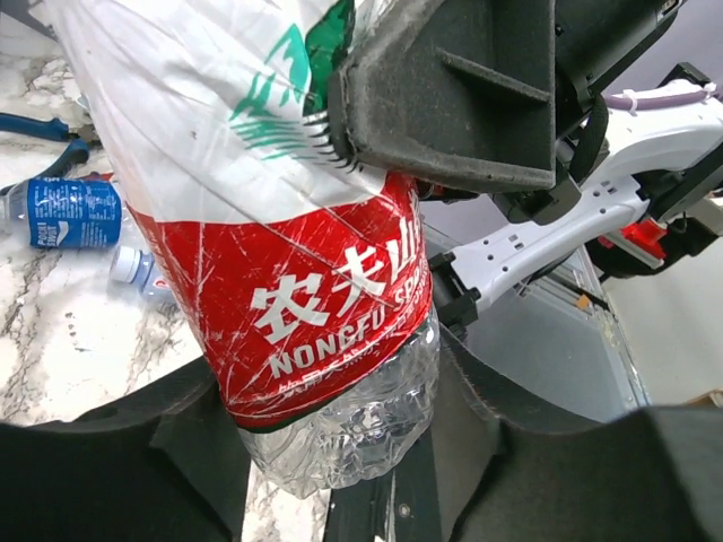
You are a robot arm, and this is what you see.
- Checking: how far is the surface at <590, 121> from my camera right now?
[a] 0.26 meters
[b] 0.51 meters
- [a] 0.26 meters
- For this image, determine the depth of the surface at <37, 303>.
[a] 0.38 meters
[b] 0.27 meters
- [a] 0.38 meters
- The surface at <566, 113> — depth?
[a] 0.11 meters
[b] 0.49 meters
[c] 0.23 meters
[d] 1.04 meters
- [c] 0.23 meters
